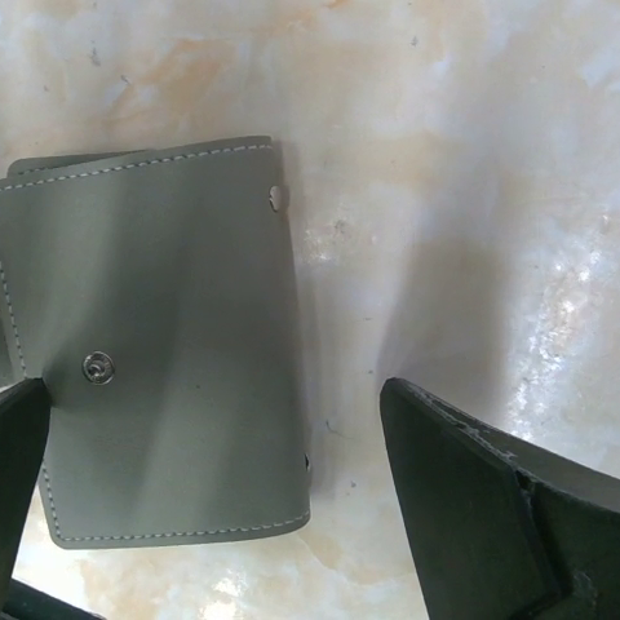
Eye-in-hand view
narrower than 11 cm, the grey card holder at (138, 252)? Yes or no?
Yes
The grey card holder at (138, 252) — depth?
0.139 m, roughly.
